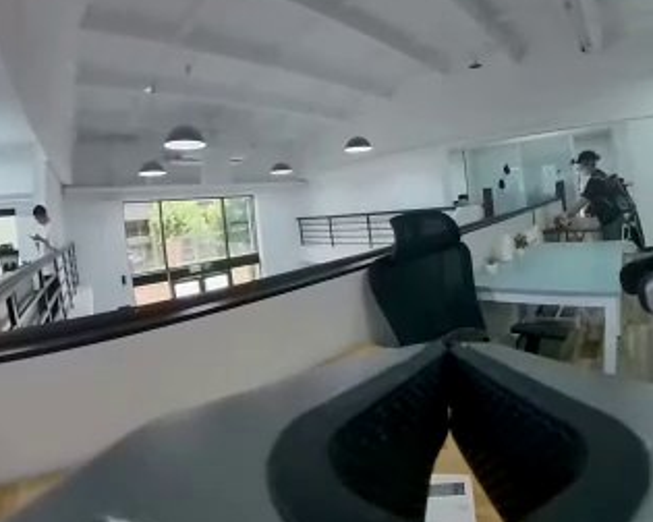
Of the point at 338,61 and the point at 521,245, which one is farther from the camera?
point at 338,61
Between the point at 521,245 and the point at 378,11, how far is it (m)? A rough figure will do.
3.7
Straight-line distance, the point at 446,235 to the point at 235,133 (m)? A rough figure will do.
6.7
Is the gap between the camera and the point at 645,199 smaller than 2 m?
no
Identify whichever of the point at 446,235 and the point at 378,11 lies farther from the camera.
point at 378,11
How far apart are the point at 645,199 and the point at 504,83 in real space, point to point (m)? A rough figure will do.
3.2
